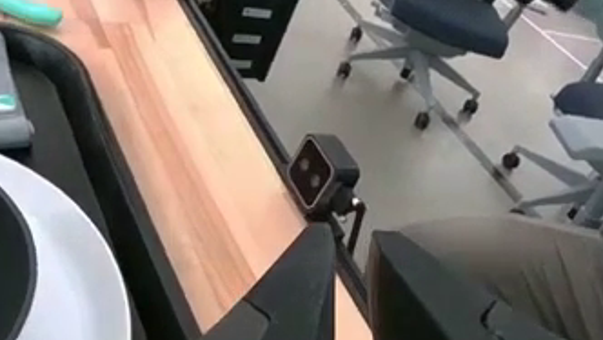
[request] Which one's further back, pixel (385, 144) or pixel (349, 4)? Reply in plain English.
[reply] Pixel (349, 4) is the farther one.
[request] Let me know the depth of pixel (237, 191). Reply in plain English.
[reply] Looks like 1.5 feet.
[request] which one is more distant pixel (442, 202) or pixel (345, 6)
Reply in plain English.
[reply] Pixel (345, 6) is further.
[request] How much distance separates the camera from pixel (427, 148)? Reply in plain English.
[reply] Estimated at 8.3 feet.
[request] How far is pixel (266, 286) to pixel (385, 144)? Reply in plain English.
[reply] Looks like 7.8 feet.
